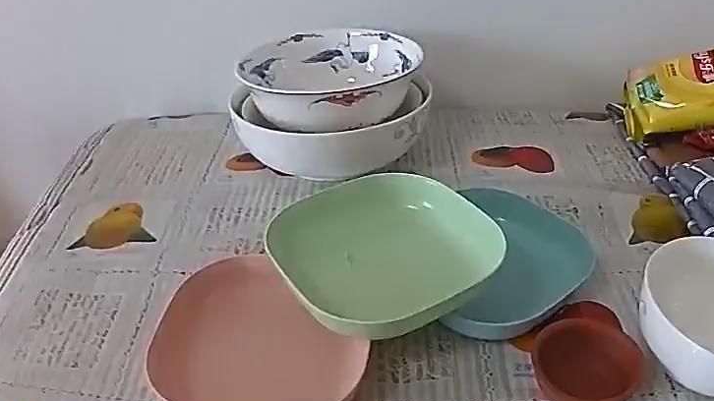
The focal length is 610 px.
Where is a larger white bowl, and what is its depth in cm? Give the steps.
Position in the image: (315, 156)
Opposite edges: (238, 138), (424, 125)
Size in the image = √((424 − 238)² + (138 − 125)²) = 186 px
Physical size ≈ 16.9 cm
Distance = focal length × physical size / size in the image = 610 × 16.9 / 186 = 55.4 cm
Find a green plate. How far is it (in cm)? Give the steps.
Position in the image: (381, 254)
Opposite edges: (297, 295), (475, 205)
Size in the image = √((475 − 297)² + (295 − 205)²) = 199 px
Physical size ≈ 13.8 cm
Distance = focal length × physical size / size in the image = 610 × 13.8 / 199 = 42.3 cm
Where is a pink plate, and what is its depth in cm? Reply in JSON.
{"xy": [238, 352], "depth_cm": 37.5}
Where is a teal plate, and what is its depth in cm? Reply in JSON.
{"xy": [550, 258], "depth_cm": 46.9}
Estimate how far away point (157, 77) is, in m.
0.64
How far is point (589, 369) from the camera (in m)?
0.38
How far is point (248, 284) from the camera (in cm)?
41.8
